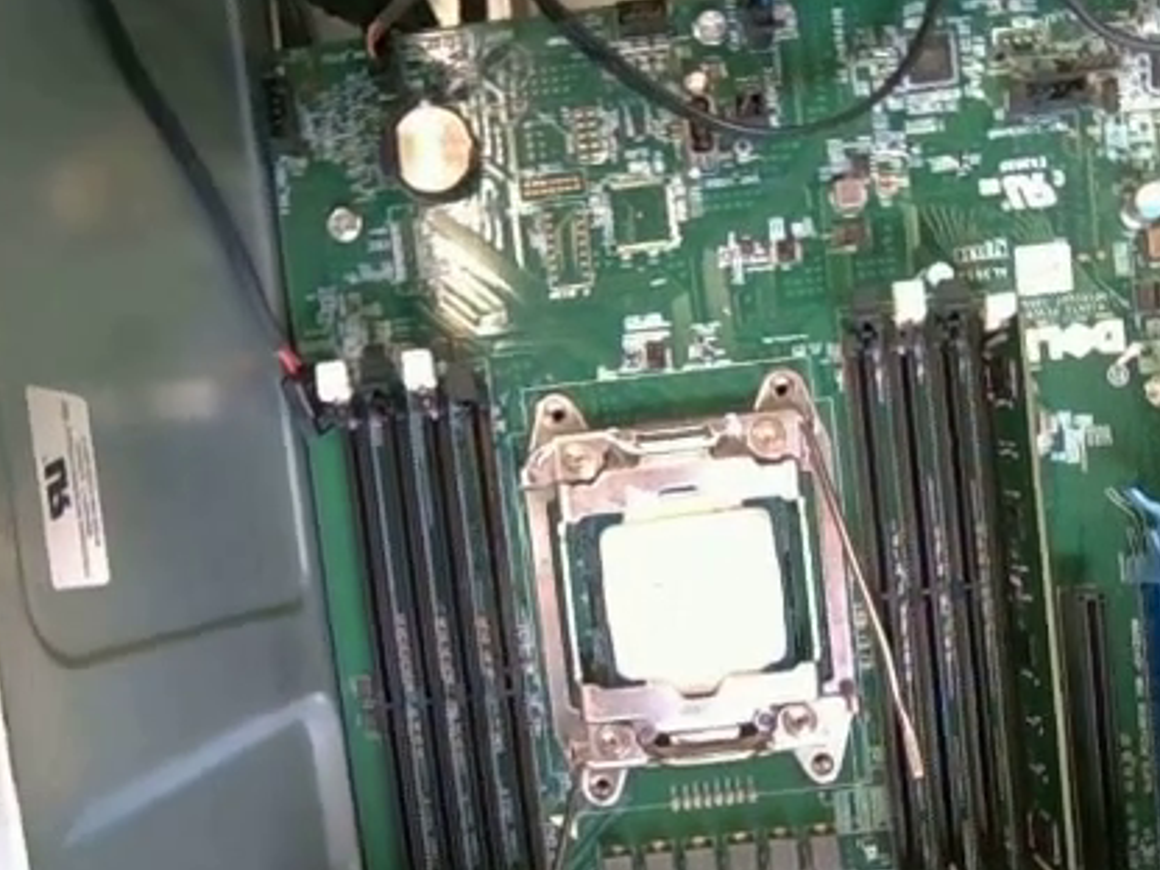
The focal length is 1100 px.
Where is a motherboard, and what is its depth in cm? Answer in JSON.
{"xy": [966, 517], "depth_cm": 26.7}
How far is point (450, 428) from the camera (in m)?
0.268
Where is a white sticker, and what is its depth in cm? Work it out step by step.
Position in the image: (68, 475)
Edge pixels: (56, 391), (80, 587)
Span in the image = sqrt((80 - 56)**2 + (587 - 391)**2) = 197 px
Actual span ~ 3.0 cm
Distance = focal length * actual span / span in the image = 1100 * 3.0 / 197 = 16.8 cm
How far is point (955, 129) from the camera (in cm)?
26.4
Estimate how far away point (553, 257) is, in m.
0.269
